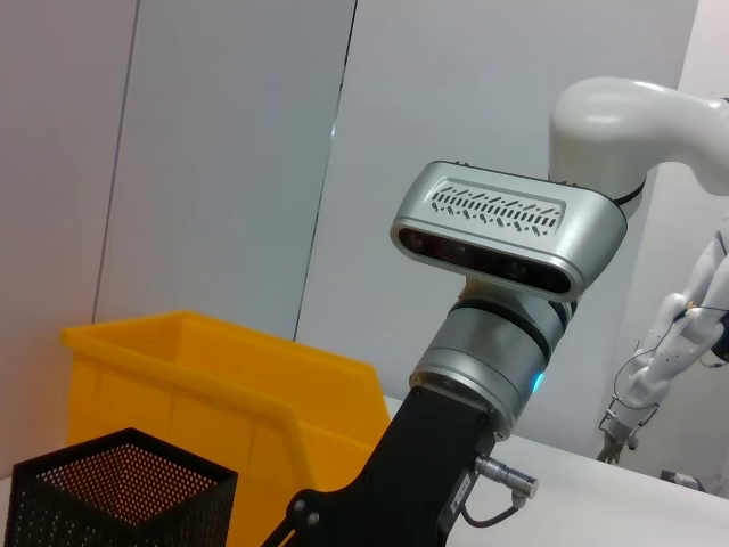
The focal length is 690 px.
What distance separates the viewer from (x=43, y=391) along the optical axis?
531 millimetres

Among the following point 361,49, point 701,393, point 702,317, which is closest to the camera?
point 361,49

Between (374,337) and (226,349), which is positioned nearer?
(226,349)

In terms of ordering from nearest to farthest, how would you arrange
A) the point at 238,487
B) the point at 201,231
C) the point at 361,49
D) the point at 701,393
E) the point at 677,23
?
the point at 238,487, the point at 201,231, the point at 677,23, the point at 361,49, the point at 701,393

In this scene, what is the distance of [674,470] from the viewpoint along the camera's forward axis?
2405mm

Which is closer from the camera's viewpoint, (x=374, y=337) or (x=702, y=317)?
(x=374, y=337)

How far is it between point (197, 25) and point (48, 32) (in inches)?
6.55

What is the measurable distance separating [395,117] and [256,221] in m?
0.24

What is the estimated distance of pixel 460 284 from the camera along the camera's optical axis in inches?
34.79

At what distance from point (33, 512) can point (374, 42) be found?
0.73 m

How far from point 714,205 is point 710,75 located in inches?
18.18

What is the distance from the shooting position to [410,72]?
88.0 centimetres

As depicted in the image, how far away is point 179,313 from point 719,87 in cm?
198.3

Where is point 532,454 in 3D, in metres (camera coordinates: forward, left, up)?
(0.789, -0.198, -0.201)

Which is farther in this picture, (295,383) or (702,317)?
(702,317)

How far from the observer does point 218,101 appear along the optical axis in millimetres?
656

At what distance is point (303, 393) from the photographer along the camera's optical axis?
562 millimetres

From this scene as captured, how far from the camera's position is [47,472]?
32.3 cm

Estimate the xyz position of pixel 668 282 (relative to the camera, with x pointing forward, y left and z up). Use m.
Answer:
(2.387, -1.060, -0.019)

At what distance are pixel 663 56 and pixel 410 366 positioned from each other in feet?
1.56

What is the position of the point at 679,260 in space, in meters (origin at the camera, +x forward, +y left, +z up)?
(2.370, -1.091, 0.054)

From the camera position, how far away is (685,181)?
7.656 feet

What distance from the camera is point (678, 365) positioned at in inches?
74.37
